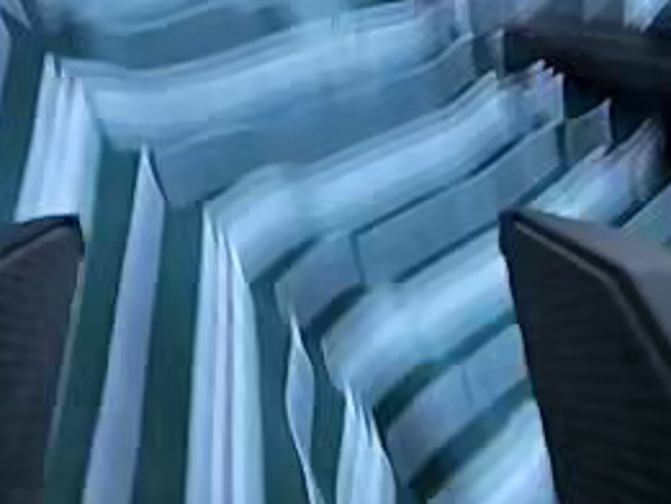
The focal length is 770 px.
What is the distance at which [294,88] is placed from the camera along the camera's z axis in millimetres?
230

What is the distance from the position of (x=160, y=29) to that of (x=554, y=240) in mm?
156

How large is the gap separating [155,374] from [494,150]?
0.469 feet

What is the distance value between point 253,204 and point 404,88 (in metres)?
0.075

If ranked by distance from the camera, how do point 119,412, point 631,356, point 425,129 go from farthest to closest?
1. point 425,129
2. point 119,412
3. point 631,356

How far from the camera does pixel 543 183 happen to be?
0.881 feet

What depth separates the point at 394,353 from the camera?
21.2 centimetres

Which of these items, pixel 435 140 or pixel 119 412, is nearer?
pixel 119 412

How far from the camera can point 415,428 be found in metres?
0.205

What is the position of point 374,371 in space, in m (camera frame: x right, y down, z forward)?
(0.009, 0.031, 0.207)

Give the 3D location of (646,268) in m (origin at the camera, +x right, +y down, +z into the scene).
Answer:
(0.028, 0.001, 0.076)

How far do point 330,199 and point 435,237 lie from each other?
0.035 m

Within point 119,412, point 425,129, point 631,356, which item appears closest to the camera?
point 631,356

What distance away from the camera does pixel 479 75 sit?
273mm

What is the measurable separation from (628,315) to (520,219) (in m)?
0.031

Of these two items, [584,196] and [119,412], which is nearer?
[119,412]

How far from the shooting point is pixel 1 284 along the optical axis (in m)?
0.073

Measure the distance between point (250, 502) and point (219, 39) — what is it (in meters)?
0.128

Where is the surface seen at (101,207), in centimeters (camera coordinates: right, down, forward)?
(-5.6, -1.1, 18.2)

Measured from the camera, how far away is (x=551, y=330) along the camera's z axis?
0.090m

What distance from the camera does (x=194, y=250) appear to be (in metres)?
0.191

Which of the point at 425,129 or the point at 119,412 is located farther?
the point at 425,129

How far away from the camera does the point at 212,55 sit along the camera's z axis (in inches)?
8.62
